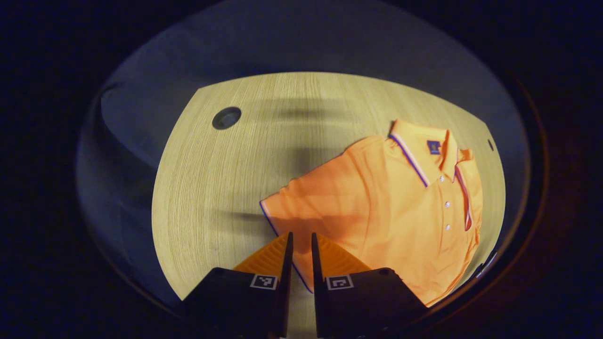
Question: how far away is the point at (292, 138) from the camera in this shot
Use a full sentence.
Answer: Measured from the camera, the point at (292, 138) is 22.0cm away.

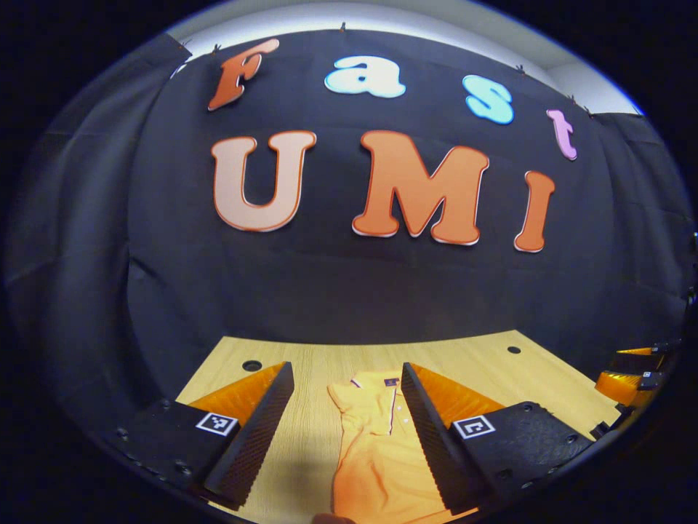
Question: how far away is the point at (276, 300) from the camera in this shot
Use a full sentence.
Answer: Measured from the camera, the point at (276, 300) is 67.6cm away.

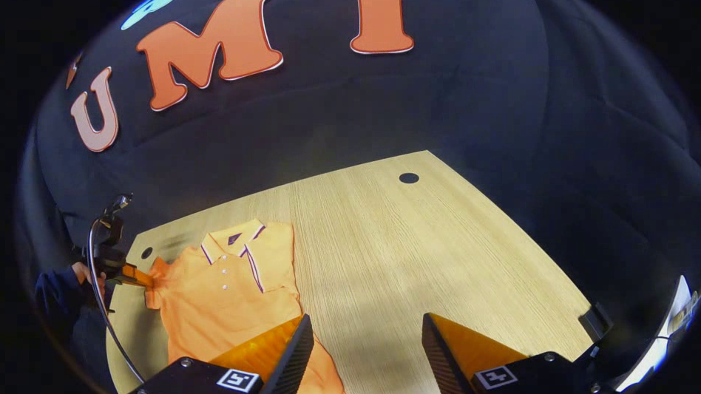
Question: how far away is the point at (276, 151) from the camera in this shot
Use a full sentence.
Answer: Measured from the camera, the point at (276, 151) is 60.9cm away.

